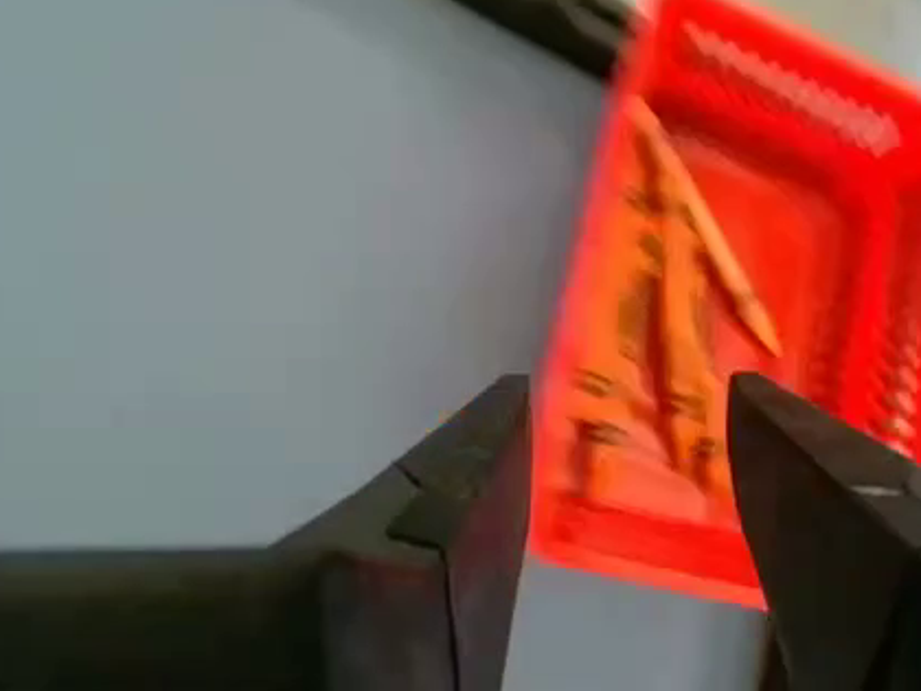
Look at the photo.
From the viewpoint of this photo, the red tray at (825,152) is 242mm away.
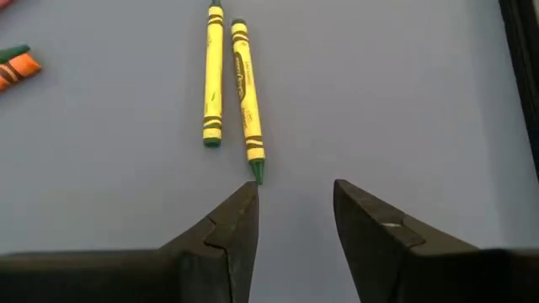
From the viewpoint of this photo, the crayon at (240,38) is 148mm away.
